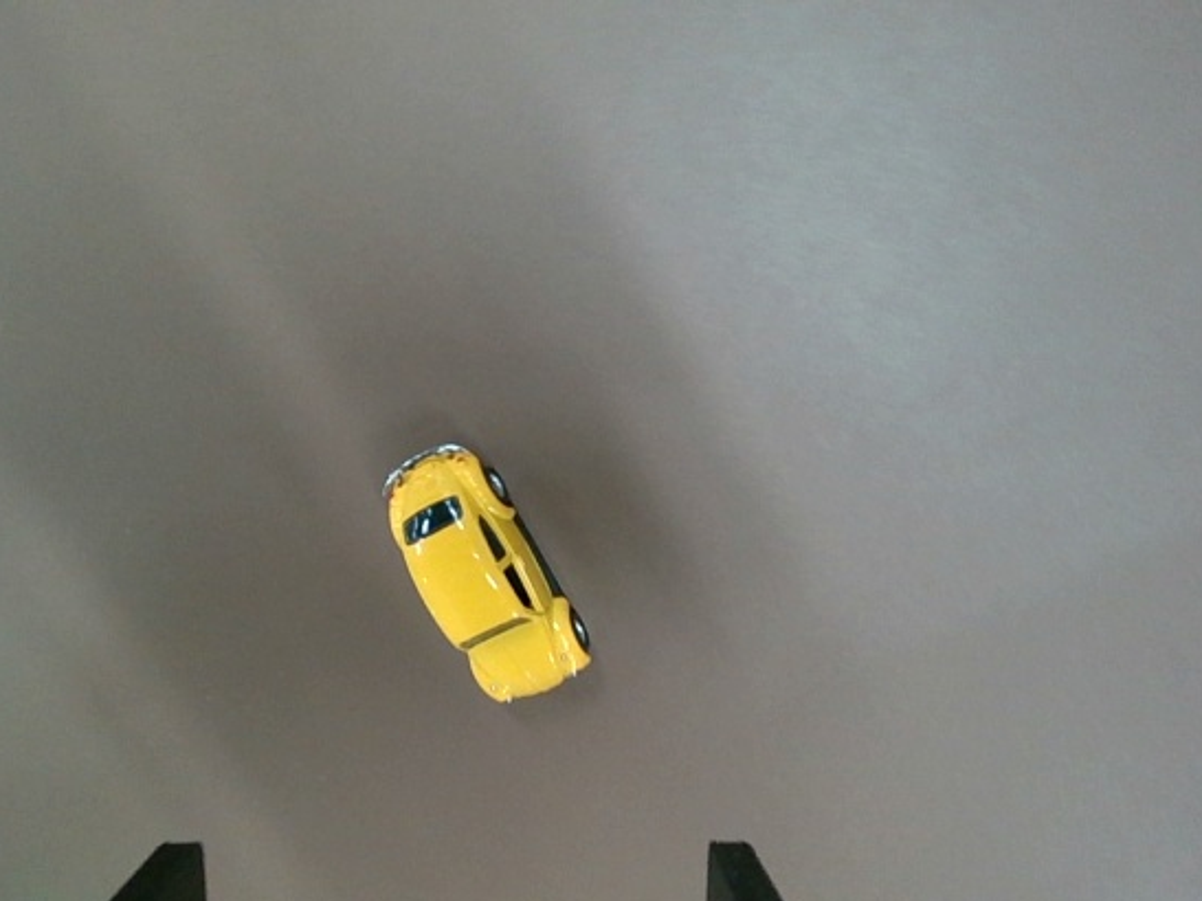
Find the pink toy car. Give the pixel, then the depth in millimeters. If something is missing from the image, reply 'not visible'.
not visible
Guess the length of the car. Use millimeters. No need to be exact. If something is missing from the image, reply 'not visible'.
Approx. 107 millimetres
